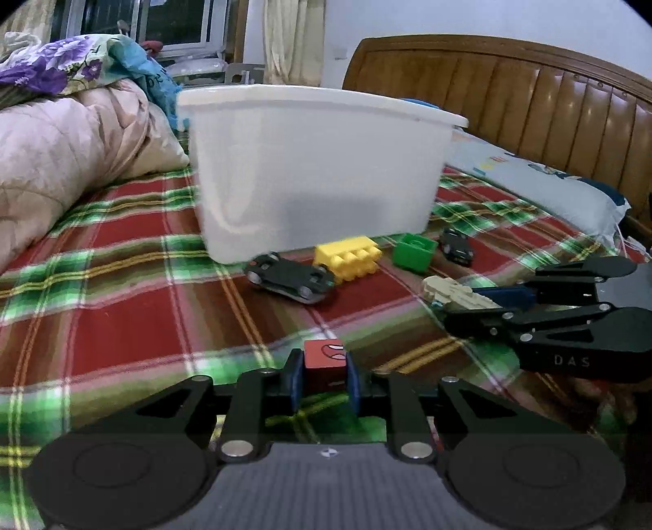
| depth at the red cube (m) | 0.134 |
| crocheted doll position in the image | No crocheted doll visible. |
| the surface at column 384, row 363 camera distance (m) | 0.168 |
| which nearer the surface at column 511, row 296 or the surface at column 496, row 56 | surface at column 511, row 296 |
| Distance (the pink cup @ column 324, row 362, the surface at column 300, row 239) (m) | Not in the image. |
